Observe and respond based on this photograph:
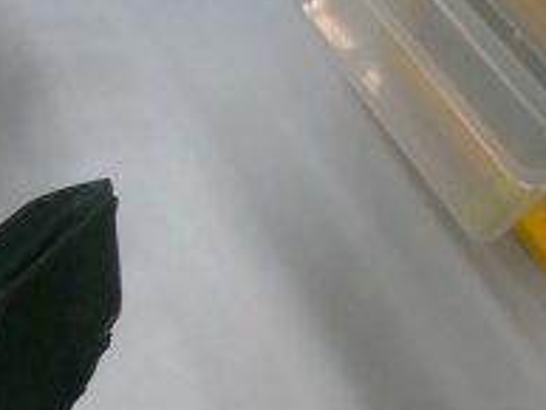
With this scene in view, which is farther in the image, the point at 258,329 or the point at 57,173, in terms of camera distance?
the point at 57,173

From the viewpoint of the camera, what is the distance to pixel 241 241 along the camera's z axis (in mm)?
319

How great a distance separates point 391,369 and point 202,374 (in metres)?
0.090

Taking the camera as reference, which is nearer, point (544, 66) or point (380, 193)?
point (544, 66)

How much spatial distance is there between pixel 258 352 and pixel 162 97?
150 millimetres

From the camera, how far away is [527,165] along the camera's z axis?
0.126 m

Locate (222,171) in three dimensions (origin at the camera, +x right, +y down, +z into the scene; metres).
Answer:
(-0.027, -0.018, 0.333)

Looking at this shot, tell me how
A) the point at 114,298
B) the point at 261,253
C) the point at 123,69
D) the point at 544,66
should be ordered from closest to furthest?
the point at 114,298 → the point at 544,66 → the point at 261,253 → the point at 123,69

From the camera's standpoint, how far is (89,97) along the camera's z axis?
0.347 metres

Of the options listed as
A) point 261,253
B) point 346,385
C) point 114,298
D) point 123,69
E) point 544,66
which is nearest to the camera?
point 114,298

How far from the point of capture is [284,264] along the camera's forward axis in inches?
12.39

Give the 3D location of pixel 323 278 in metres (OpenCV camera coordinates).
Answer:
(0.026, 0.037, 0.313)

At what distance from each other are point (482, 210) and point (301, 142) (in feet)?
0.523

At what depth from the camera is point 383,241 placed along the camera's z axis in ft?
1.050

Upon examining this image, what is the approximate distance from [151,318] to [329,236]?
9.8 centimetres

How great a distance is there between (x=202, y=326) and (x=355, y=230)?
0.300ft

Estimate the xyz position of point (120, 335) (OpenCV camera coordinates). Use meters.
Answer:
(-0.072, 0.062, 0.301)

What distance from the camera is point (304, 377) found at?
295 mm

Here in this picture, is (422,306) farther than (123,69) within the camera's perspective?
No

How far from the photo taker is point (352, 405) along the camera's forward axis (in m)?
0.290

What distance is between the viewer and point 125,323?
0.994ft

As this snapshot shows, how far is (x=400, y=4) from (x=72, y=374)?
0.105 metres

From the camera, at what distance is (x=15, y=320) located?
6.8 centimetres
